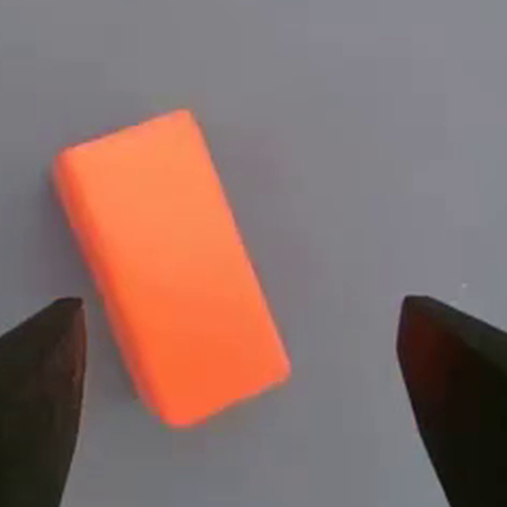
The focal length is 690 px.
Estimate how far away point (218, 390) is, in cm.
14.3
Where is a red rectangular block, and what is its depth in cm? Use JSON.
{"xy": [173, 269], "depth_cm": 14.3}
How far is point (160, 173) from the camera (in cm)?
14.3
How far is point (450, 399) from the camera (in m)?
0.089
